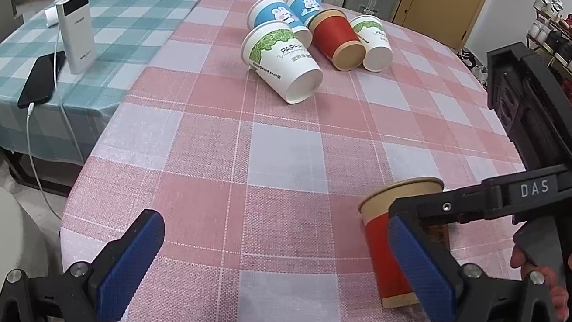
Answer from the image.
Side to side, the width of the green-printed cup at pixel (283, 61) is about 6.7 centimetres.
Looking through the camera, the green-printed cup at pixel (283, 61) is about 31.5 centimetres away.
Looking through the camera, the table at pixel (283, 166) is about 27.5 centimetres away.
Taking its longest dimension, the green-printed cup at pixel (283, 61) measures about 11.5 centimetres.
